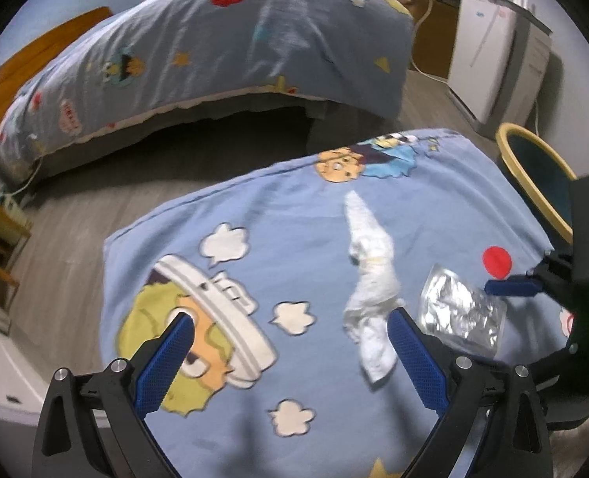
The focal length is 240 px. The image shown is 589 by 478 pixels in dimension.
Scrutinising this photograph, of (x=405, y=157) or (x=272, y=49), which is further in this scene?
(x=272, y=49)

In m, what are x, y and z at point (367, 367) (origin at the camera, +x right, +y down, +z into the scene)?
(0.049, 0.085, 0.140)

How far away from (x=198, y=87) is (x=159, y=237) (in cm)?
39.0

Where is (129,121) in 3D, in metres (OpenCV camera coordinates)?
(-0.449, -0.328, 0.490)

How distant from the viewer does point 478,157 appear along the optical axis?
0.808ft

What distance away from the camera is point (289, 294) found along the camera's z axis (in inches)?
7.44

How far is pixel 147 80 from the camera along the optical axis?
40.5cm

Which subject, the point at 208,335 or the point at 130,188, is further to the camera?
the point at 130,188

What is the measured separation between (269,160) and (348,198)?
0.446 meters

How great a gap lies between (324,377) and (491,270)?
0.187m

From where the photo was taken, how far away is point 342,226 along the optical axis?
21.7 cm

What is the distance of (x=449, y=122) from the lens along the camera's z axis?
2.303ft

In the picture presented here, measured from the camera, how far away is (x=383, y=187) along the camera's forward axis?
236 mm

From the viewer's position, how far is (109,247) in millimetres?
229

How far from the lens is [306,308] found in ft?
0.597

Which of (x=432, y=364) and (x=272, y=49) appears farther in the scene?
(x=272, y=49)

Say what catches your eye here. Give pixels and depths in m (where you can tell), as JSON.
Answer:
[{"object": "bed", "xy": [233, 46], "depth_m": 0.355}, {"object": "crumpled white tissue", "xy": [374, 269], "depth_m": 0.159}, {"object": "silver foil blister pack", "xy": [457, 312], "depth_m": 0.161}, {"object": "yellow-rimmed bin", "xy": [516, 129]}, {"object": "white appliance", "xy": [488, 54]}, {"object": "blue cartoon-print blanket", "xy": [292, 207], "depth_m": 0.232}]

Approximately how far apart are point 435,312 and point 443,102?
106.6cm
